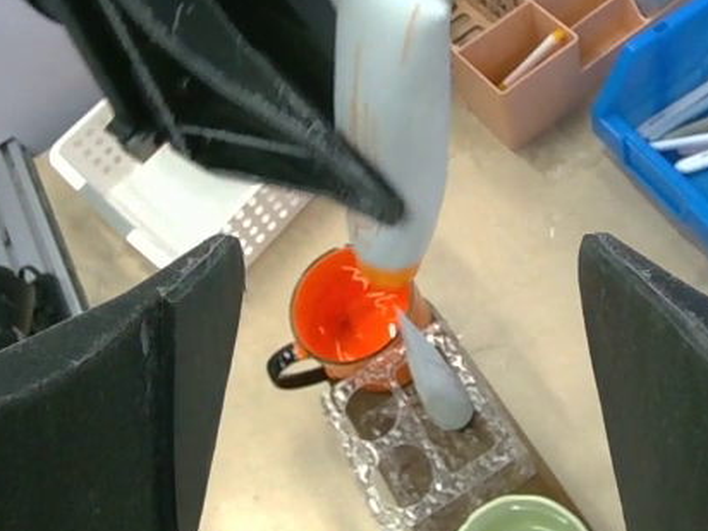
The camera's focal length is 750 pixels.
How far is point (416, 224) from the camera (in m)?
0.258
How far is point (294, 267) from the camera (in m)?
0.666
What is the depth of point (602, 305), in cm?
13.2
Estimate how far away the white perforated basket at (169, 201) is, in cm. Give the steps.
Physical span: about 21.9 cm
Edge pixels: (52, 148), (266, 247)
Span in pixels = sqrt((266 - 52)^2 + (247 - 148)^2) = 236 px
Depth = focal length * physical span / span in pixels = 750 * 21.9 / 236 = 69.6 cm
